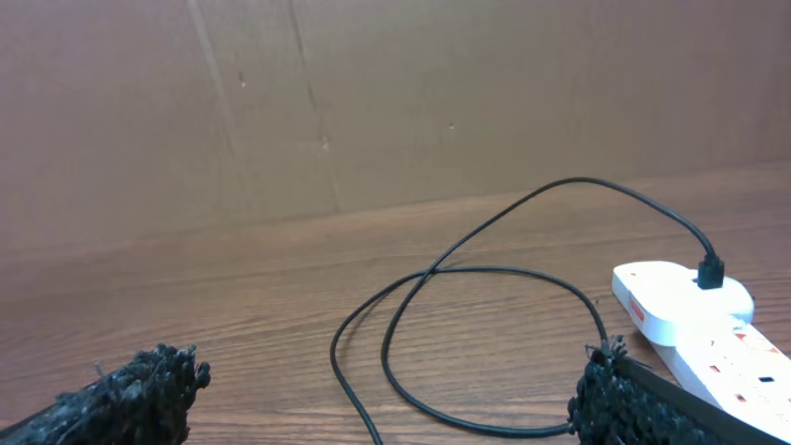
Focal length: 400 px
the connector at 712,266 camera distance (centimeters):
27
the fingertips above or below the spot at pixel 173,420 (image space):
above
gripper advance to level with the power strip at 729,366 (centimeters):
12
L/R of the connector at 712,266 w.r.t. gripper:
right
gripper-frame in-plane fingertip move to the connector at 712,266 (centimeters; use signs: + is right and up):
22, -7
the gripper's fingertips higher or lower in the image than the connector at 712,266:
lower
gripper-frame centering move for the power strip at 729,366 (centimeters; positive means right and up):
22, -12
